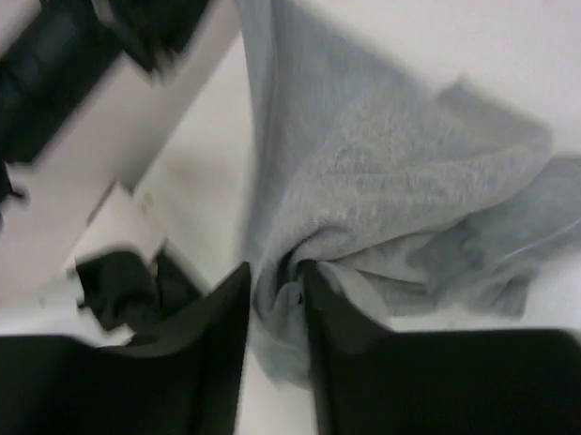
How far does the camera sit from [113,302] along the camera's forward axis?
369 mm

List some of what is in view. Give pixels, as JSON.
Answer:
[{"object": "shirt", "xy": [390, 172]}]

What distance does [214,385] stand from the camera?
7.8 cm

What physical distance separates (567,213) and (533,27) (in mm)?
215

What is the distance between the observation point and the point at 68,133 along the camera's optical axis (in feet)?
1.932

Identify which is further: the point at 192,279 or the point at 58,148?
the point at 58,148

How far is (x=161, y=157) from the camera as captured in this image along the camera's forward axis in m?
0.618

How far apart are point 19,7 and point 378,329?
61.5 cm

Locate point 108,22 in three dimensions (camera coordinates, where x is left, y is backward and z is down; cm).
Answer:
(11.2, -22.4, -12.0)

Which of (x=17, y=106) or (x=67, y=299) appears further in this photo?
(x=67, y=299)

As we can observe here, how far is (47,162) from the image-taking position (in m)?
0.587

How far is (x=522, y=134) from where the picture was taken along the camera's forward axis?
0.342 m

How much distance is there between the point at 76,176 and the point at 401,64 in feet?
1.797

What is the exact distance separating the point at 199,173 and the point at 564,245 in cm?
45.4

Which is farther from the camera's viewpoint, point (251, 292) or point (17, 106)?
point (17, 106)

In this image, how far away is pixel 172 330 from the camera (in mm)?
80

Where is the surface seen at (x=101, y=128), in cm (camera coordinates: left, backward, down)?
(32.0, -62.1, -15.0)

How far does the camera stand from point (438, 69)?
412mm
